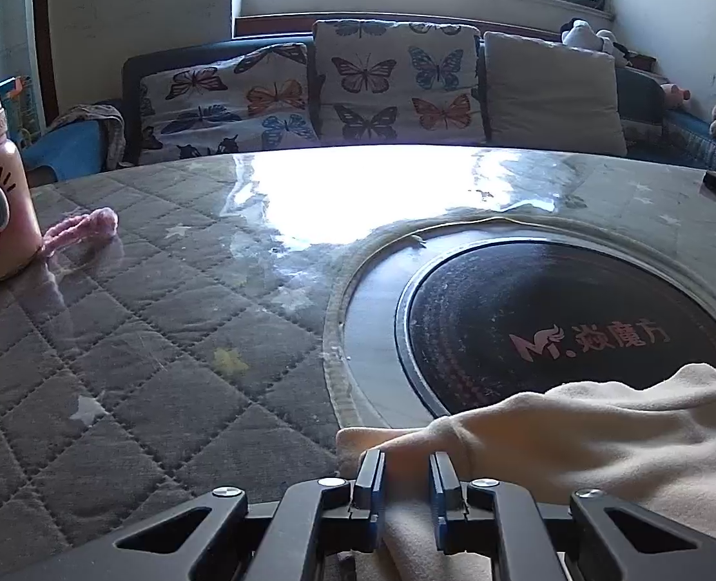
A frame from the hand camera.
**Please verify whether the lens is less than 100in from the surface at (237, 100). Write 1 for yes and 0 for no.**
1

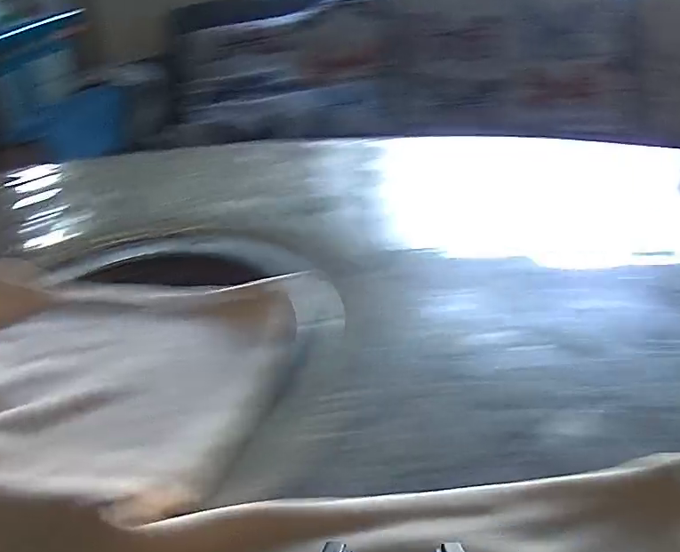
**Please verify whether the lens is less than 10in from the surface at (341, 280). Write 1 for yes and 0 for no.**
0

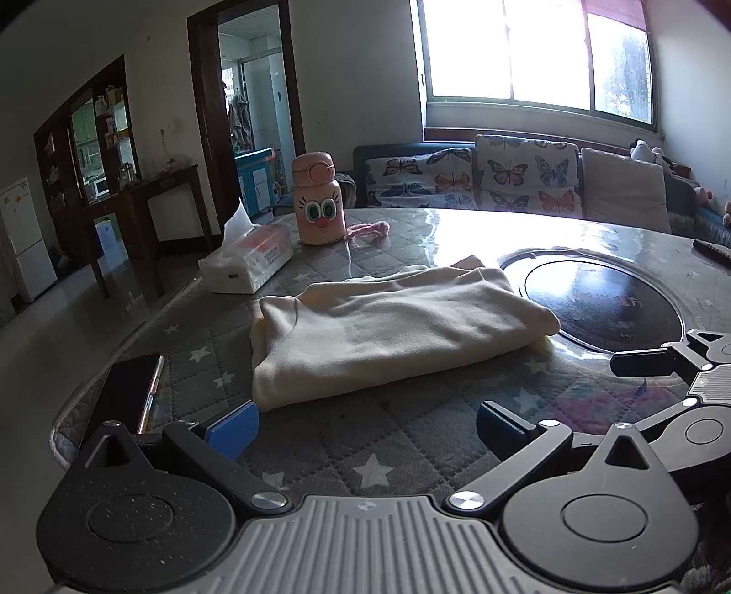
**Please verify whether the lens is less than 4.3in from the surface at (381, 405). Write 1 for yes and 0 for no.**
0

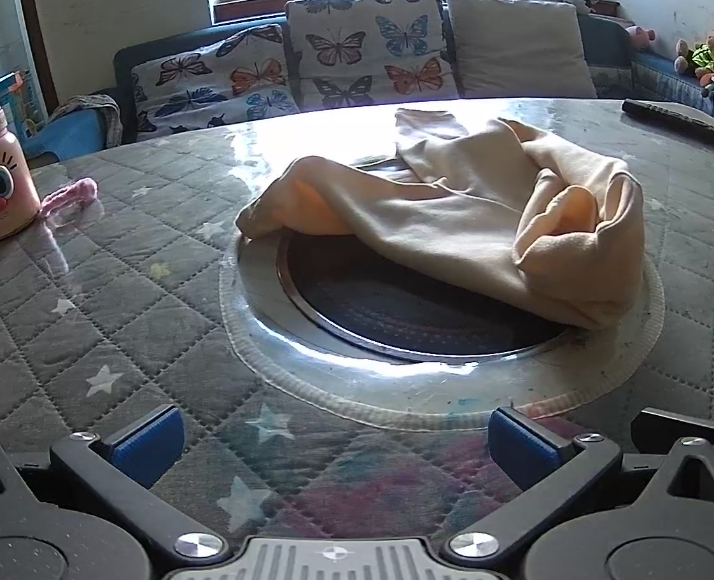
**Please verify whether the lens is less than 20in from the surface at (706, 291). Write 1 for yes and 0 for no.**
1

